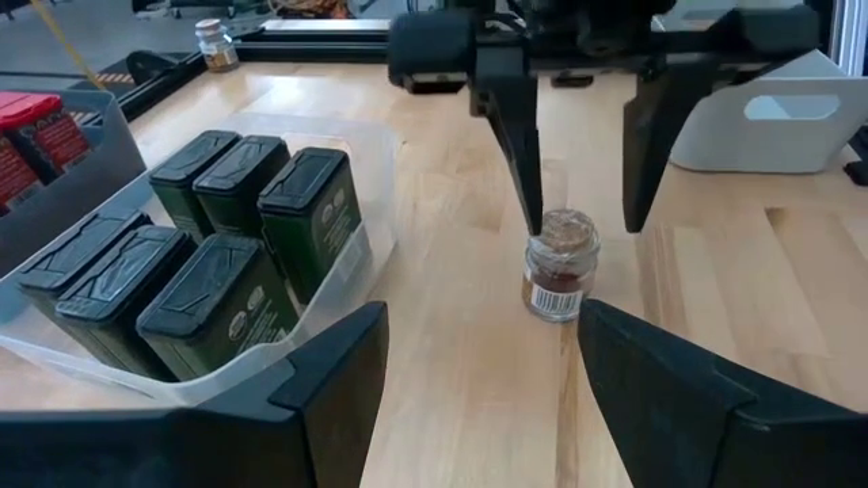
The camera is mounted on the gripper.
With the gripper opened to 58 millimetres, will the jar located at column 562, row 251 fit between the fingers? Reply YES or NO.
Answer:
YES
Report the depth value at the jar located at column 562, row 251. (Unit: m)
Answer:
roughly 0.227 metres
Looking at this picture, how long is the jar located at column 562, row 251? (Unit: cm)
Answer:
roughly 6.6 centimetres
